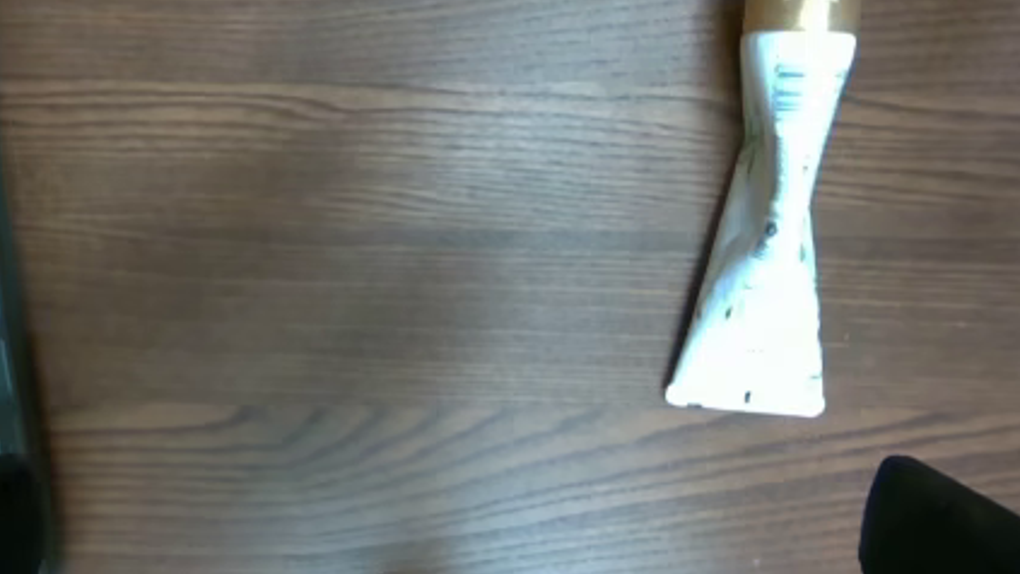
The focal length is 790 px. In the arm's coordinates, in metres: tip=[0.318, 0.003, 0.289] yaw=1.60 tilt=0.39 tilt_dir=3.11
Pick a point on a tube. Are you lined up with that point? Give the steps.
Tube: at (751, 362)
Going straight down, the gripper lands at: (421, 254)
Gap right in the picture ≈ 0.158 m
Gap up in the picture ≈ -0.048 m
Picture right, in the arm's axes = (cos(yaw), sin(yaw)) = (cos(1.60), sin(1.60)) = (-0.029, 1.000)
Picture up, in the arm's axes = (-sin(yaw), cos(yaw)) = (-1.000, -0.029)
Move = gap right × picture right + gap up × picture up = 0.158 × (-0.029, 1.000) + (-0.048) × (-1.000, -0.029) = (0.043, 0.159) m
New position = tip + move = (0.318, 0.003) + (0.043, 0.159) = (0.361, 0.162) m
Distance to move = √(0.043² + 0.159²) = 0.165 m
Lined up (within 0.02 m)? 0.165 ≥ 0.02, so no
